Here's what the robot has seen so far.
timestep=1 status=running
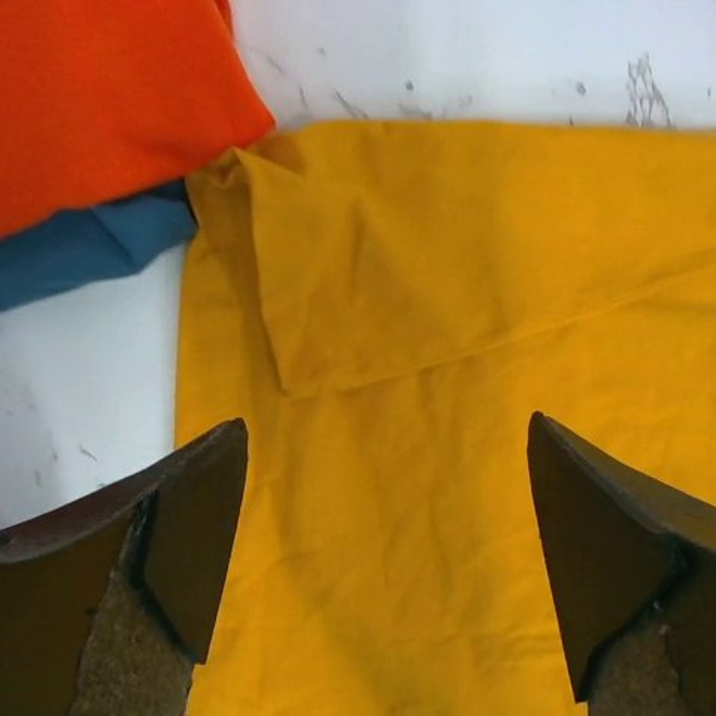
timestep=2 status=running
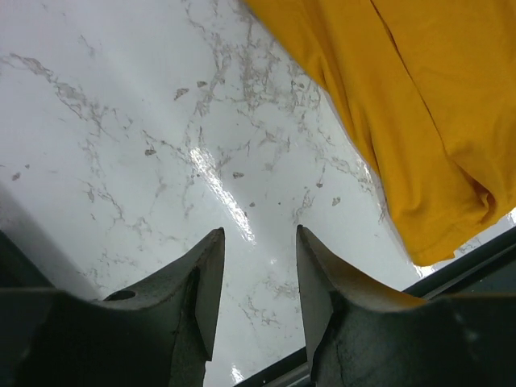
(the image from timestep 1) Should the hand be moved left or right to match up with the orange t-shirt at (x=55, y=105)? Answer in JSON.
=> {"estimate": "left"}
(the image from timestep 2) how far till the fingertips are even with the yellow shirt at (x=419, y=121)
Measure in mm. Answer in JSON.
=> {"estimate_mm": 166}
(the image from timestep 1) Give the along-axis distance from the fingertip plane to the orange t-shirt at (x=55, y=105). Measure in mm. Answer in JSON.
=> {"estimate_mm": 93}
